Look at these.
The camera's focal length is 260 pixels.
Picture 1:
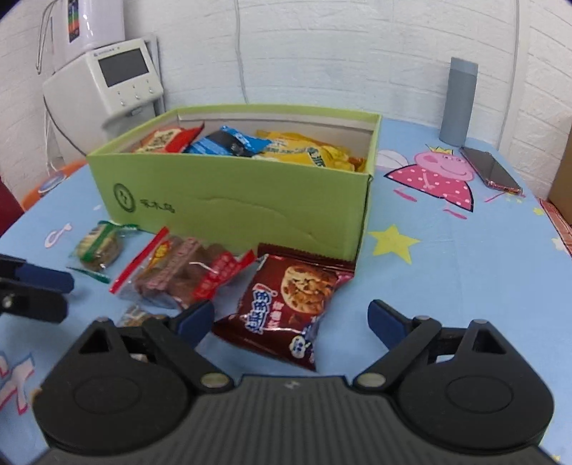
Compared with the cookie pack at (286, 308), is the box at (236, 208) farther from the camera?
yes
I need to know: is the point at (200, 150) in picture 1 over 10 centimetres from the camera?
yes
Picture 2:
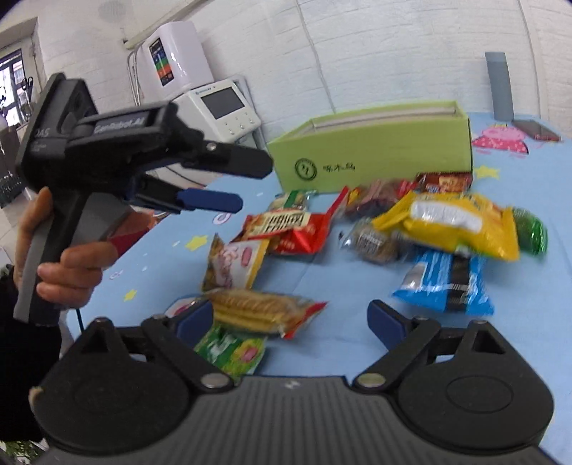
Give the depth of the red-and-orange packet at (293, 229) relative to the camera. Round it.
26 centimetres
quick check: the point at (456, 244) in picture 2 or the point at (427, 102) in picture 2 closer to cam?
the point at (456, 244) in picture 2
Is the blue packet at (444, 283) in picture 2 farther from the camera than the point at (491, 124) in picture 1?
no
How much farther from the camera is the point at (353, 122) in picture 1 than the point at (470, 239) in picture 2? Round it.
11 centimetres
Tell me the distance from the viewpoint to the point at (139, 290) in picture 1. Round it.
17 centimetres
